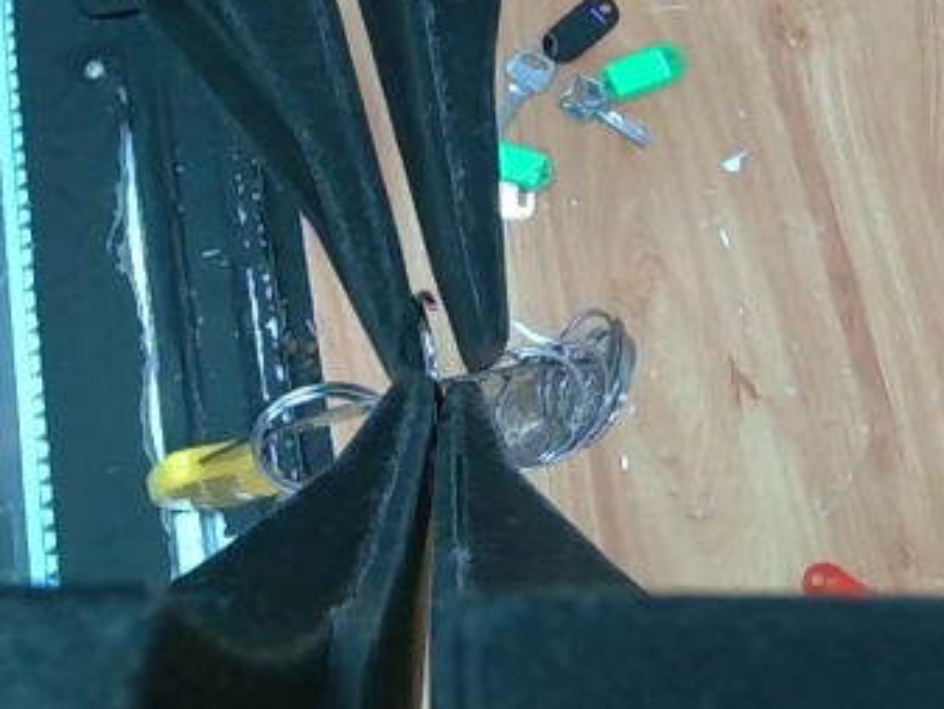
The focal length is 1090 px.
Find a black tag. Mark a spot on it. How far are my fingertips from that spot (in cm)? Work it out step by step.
Where the fingertips would meet: pixel (437, 408), depth: about 14.9 cm
Black tag: pixel (589, 21), depth: about 58.5 cm
Forward = object depth - fingertip depth = 58.5 - 14.9 = 43.6 cm
Right of the fingertips: about 6.3 cm
Down from the fingertips: about -15.0 cm
Distance = sqrt(forward^2 + right^2 + down^2) = sqrt(43.6^2 + 6.3^2 + (-15.0)^2) = 46.5 cm
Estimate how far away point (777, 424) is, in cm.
53.4
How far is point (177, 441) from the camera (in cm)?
52.4
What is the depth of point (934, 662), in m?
0.032
